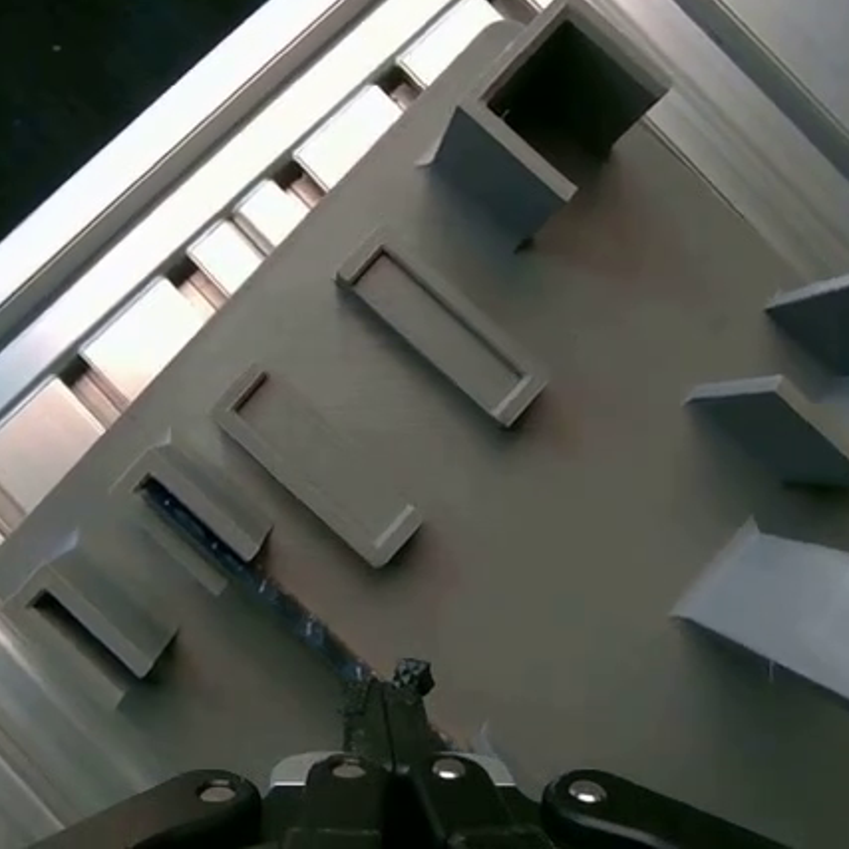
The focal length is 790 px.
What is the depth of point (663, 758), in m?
0.205
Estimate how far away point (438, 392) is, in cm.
20.7
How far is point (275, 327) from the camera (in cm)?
20.7
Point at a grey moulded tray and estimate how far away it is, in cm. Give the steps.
Pixel: (398, 287)
Endpoints: (359, 252), (531, 402)
Size in pixels = √((531 - 359)² + (402 - 252)²) = 228 px
Actual size ≈ 5.7 cm
Distance from the camera = focal length · actual size / size in pixels = 790 · 5.7 / 228 = 19.8 cm
